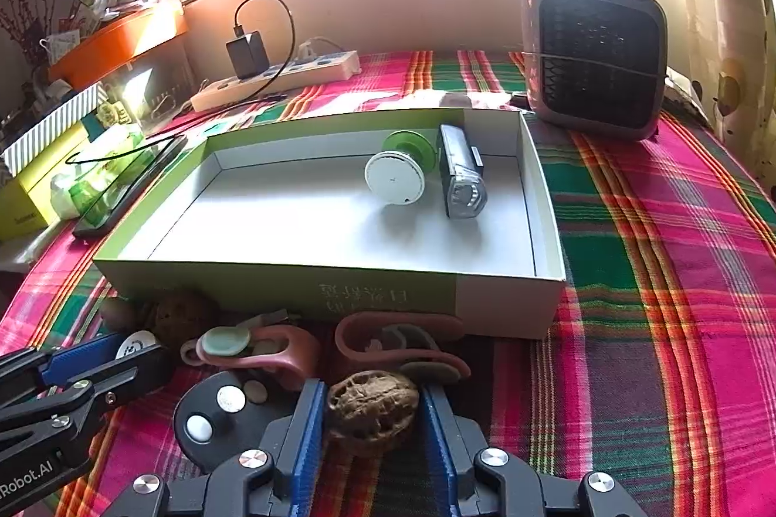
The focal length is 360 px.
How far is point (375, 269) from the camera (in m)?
0.120
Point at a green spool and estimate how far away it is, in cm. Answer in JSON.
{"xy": [401, 164], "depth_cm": 17.5}
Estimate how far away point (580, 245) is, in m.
0.159
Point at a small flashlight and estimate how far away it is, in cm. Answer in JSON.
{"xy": [463, 182], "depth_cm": 16.4}
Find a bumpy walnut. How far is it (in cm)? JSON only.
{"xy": [372, 410], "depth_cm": 10.5}
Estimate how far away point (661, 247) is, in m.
0.148
